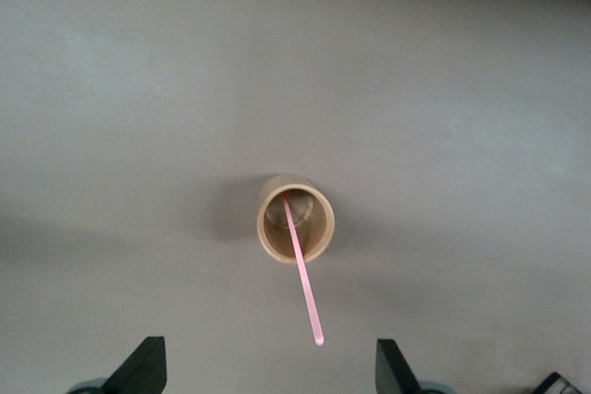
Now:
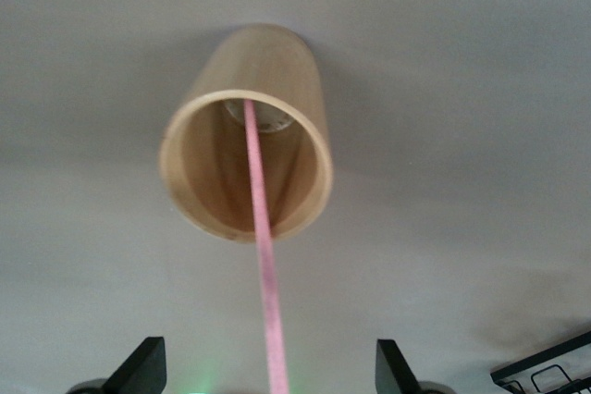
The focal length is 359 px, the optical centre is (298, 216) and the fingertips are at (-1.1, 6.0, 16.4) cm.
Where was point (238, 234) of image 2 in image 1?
[286, 258]
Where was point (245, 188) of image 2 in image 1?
[286, 241]
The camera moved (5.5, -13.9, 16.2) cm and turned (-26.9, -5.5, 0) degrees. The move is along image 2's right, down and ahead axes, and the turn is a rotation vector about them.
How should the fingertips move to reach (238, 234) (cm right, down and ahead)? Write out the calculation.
Same point in image 1: (286, 258)
Lens distortion: small
Without the rotation = (286, 258) rotated by (26.9, 5.5, 0) degrees = (321, 84)
Parallax in y = 84 - 234 = -150 px
Pixels from centre = 84 - 216 = -132 px
Depth = (focal length * move down - pixels from centre * move ahead) / parallax = (359 * (-13.9) - (-132) * 16.2) / (-150) = (-4990.1 - (-2138.4)) / (-150) = -2851.7 / (-150) = 19.0 cm
Right of the camera = (x - centre x) * depth / focal length = (238 - 298) * 19.0 / 359 = -3.2 cm
Down from the camera = (y - centre y) * depth / focal length = (234 - 216) * 19.0 / 359 = 1.0 cm
From the fingertips = (right, down, depth) - fingertips = (-3.2, 1.0, 19.0) - (-1.1, 6.0, 16.4) = (-2.1, -5.0, 2.6) cm
Would closing now pinch that exact spot? no
